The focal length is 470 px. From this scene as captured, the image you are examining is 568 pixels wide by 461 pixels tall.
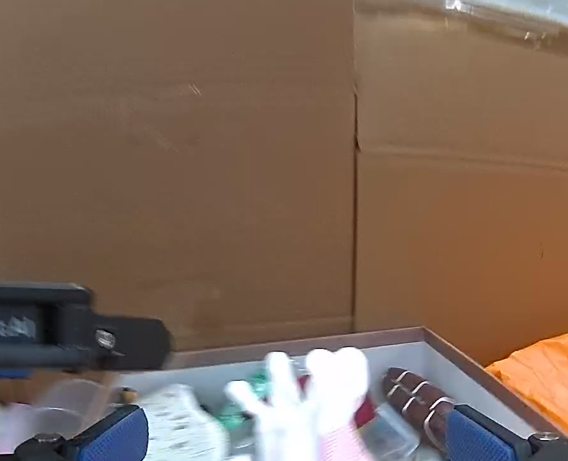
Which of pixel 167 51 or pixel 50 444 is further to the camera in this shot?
pixel 167 51

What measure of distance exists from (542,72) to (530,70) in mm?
17

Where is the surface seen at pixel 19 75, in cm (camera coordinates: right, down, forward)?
(-23.3, -14.5, 35.9)

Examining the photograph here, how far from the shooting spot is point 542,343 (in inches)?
16.26

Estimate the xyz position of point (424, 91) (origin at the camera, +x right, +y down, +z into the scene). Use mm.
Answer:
(131, -134, 423)

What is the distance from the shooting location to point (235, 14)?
384 mm

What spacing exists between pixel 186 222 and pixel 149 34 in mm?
171

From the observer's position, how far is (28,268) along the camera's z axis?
1.260 ft

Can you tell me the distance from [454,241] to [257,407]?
10.60 inches

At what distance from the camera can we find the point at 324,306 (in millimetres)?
437

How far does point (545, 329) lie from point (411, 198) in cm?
22.8

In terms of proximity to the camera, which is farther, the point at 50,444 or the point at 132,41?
the point at 132,41

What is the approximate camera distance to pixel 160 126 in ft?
1.275

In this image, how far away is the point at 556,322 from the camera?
18.57 inches

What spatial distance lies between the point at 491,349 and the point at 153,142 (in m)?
0.399

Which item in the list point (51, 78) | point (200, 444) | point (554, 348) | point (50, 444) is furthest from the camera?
point (554, 348)

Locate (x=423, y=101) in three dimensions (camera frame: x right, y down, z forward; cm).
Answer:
(13.0, -12.5, 42.3)

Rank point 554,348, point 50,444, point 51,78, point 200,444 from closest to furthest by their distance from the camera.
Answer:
point 50,444
point 200,444
point 51,78
point 554,348

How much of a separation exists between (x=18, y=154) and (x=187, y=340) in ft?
0.758

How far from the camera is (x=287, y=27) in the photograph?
394mm

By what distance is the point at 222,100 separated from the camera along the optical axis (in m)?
0.395

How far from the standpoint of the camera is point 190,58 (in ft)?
1.258

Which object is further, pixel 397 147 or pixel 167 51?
pixel 397 147
